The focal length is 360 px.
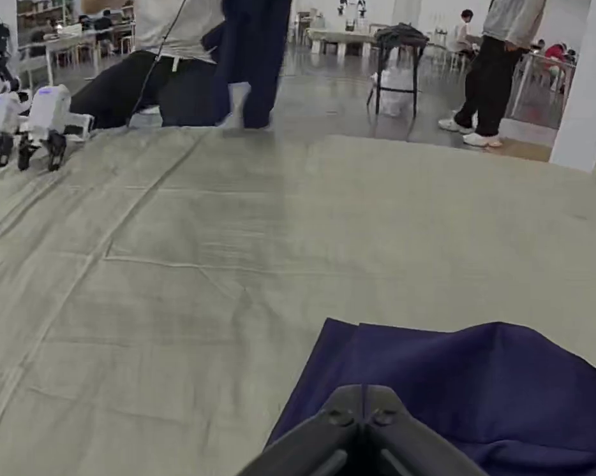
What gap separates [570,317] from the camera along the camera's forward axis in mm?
366

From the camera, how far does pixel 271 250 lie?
485mm

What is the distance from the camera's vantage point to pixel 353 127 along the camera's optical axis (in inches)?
100.55

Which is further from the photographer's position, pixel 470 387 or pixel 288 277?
pixel 288 277

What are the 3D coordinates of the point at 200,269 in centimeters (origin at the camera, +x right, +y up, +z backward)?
(-12.4, -3.9, -45.1)

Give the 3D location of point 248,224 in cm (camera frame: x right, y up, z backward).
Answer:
(-7.3, 2.0, -53.5)

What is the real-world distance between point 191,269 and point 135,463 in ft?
0.81

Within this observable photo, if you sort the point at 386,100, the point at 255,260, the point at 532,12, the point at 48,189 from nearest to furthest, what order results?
the point at 255,260
the point at 48,189
the point at 532,12
the point at 386,100

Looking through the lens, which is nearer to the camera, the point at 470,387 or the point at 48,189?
the point at 470,387

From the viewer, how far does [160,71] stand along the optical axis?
43.16 inches

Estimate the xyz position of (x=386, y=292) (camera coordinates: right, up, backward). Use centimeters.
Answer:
(10.4, -6.6, -41.8)

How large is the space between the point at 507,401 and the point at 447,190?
472mm

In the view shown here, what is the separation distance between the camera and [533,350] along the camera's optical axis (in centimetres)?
27.5

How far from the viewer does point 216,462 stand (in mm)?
254

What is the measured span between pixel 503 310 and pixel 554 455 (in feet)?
0.67

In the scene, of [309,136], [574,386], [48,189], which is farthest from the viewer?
[309,136]

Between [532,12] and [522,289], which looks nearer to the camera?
[522,289]

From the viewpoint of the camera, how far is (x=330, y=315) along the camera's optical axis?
38.9cm

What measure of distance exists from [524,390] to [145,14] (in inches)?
55.87

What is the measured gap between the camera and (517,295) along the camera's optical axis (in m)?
0.41

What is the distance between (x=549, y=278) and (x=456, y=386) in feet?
0.93

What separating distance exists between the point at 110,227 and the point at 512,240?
2.093 feet

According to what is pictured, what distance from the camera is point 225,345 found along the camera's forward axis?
356 mm
